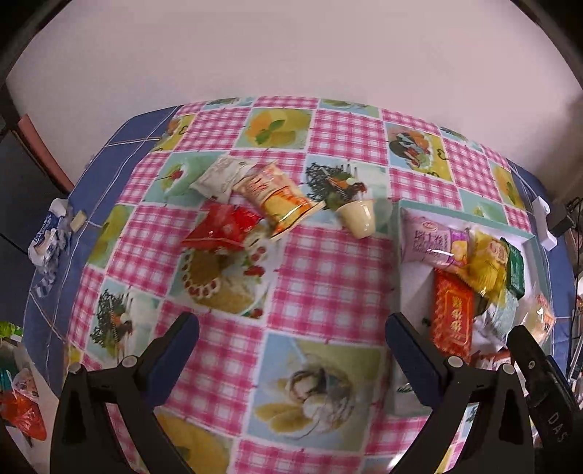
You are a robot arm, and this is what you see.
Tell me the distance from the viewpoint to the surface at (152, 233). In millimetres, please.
263
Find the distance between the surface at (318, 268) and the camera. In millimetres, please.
232
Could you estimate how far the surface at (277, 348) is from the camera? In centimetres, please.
19.9
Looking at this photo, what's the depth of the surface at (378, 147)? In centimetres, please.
30.5
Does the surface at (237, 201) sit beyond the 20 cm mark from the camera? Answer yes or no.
Yes
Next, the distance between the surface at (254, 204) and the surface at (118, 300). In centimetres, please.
21.8
